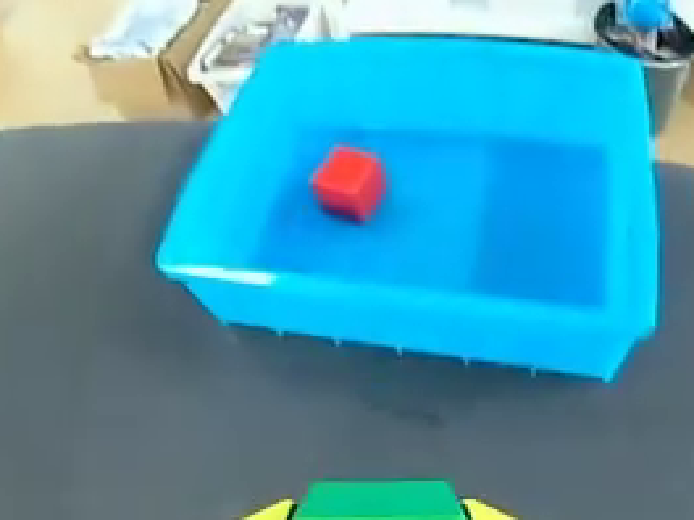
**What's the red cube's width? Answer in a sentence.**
The width across the red cube works out to 0.036 metres.

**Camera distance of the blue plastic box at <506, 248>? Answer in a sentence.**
Measured from the camera, the blue plastic box at <506, 248> is 0.299 metres away.

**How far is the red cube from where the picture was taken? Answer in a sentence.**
The red cube lies at roughly 0.301 metres from the camera.

